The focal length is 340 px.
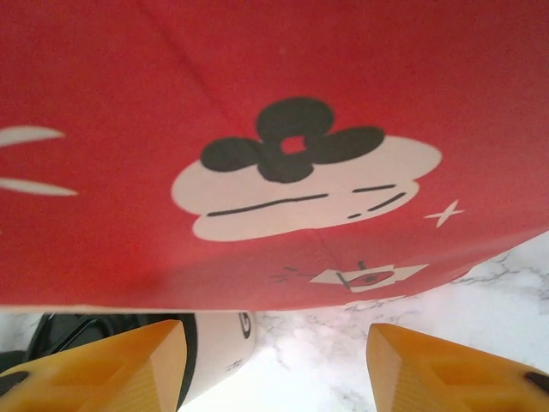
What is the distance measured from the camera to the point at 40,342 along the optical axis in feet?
0.521

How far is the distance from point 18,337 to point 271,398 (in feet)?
0.887

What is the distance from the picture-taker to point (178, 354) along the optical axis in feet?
0.293

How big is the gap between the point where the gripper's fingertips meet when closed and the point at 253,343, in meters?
0.161

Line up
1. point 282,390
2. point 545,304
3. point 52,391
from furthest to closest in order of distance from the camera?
1. point 282,390
2. point 545,304
3. point 52,391

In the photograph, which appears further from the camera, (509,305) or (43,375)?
(509,305)

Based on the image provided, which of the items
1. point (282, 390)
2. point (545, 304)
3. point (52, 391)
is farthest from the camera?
point (282, 390)

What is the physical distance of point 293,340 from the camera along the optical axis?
0.239 m

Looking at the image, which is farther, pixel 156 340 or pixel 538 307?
pixel 538 307

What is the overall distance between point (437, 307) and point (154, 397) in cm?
19.2

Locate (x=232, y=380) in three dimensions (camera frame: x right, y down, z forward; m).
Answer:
(-0.031, 0.126, 0.246)

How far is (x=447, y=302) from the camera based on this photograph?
0.696 ft

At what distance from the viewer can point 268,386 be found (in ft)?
0.775

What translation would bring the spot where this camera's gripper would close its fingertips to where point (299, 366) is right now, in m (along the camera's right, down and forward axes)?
(0.017, 0.073, 0.139)

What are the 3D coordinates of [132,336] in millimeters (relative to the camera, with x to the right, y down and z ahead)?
(-34, 31, 80)

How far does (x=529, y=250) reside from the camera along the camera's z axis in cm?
20.4

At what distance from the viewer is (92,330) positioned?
15.0cm

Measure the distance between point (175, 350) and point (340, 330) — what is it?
0.167 meters

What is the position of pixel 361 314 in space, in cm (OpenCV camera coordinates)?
(5.9, 7.2, 22.8)

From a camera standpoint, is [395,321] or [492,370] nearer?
[492,370]

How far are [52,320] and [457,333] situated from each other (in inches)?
8.86

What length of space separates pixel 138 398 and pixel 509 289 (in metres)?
0.218

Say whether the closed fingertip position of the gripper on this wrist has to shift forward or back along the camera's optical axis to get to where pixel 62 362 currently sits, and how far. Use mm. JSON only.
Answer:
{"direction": "back", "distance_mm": 25}

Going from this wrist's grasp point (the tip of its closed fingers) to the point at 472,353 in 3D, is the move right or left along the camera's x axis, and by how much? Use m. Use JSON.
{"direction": "right", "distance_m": 0.042}

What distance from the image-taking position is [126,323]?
5.72 inches

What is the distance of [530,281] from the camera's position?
0.656ft

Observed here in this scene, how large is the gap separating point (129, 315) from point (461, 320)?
0.190 metres
